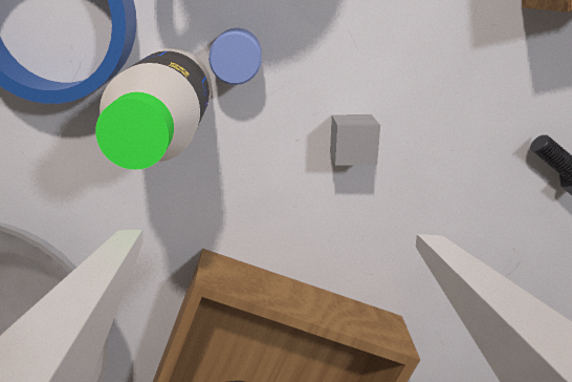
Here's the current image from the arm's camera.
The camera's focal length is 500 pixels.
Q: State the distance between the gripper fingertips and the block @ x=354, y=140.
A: 15.2 cm in a straight line.
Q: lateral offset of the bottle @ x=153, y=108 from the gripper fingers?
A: Roughly 4.6 cm left.
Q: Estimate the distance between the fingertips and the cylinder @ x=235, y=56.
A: Roughly 14.6 cm.
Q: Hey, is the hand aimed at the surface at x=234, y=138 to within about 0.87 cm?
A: No.
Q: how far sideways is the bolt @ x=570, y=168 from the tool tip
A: For the bolt @ x=570, y=168: 17.5 cm right.
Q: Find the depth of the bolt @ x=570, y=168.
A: Roughly 28.1 cm.
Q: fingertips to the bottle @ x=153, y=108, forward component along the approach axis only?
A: Around 6.7 cm forward.
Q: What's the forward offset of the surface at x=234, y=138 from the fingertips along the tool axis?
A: Something like 16.8 cm.
